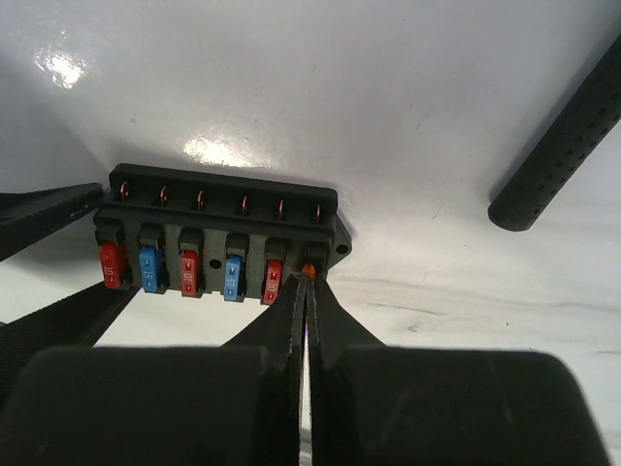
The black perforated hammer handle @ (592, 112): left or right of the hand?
Right.
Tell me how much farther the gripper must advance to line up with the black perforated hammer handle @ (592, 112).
Roughly 3.3 cm.
